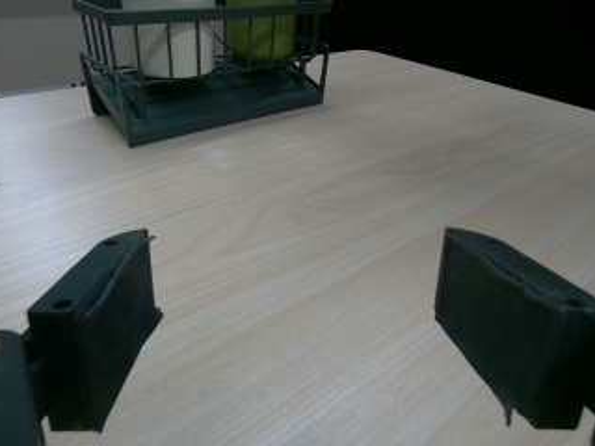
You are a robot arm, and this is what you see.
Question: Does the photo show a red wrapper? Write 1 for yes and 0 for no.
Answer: 0

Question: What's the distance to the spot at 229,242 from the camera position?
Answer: 9.6 inches

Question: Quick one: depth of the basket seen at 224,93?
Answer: 15.9 inches

